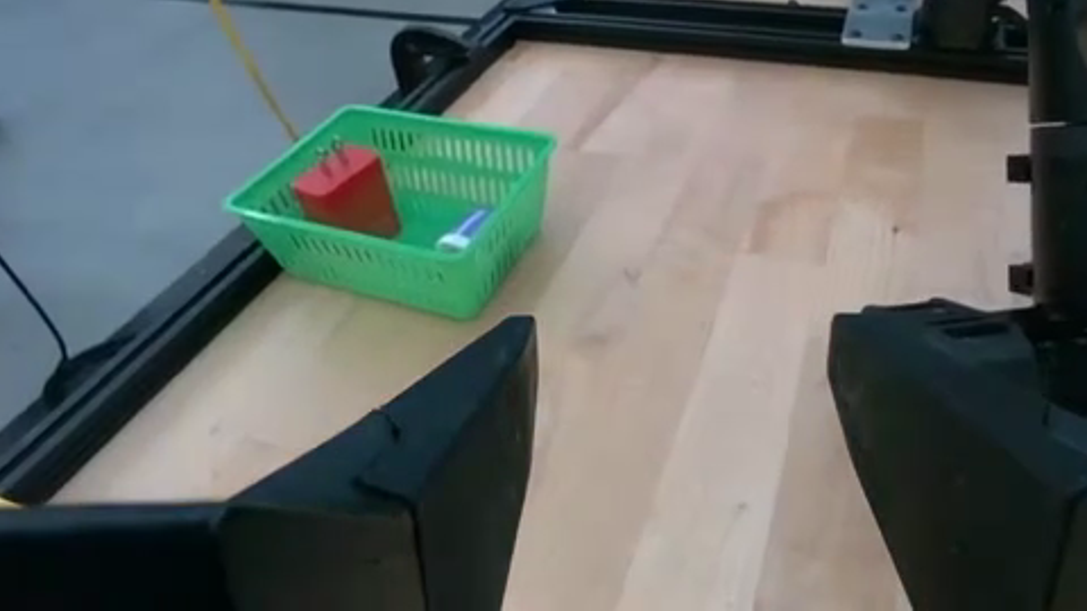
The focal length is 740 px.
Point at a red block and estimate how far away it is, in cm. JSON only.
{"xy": [343, 191], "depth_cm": 40.2}
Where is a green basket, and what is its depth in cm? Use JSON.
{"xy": [463, 166], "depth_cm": 45.1}
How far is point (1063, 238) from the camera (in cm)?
23.2
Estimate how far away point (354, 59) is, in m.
2.633
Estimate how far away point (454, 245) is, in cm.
38.2
